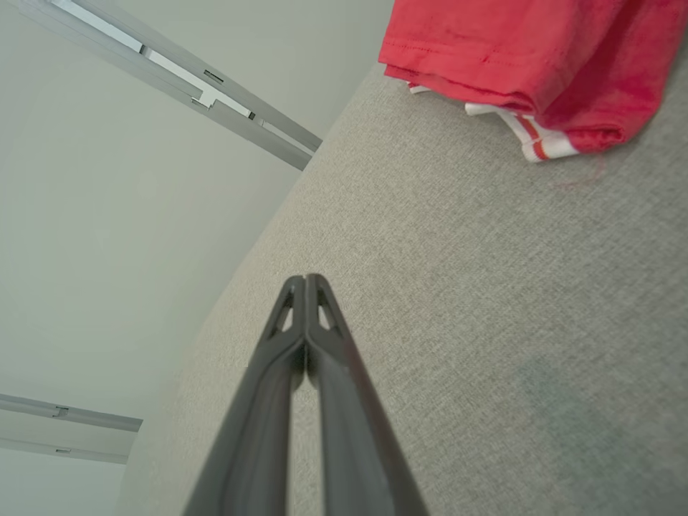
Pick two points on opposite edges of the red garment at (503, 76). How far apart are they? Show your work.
True size ≈ 14.7 cm
Edges: (390, 76), (666, 76)
Apparent size = 666 − 390 = 276 px
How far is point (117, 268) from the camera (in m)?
0.82
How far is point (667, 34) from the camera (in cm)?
11.9
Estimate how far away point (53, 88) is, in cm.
59.8
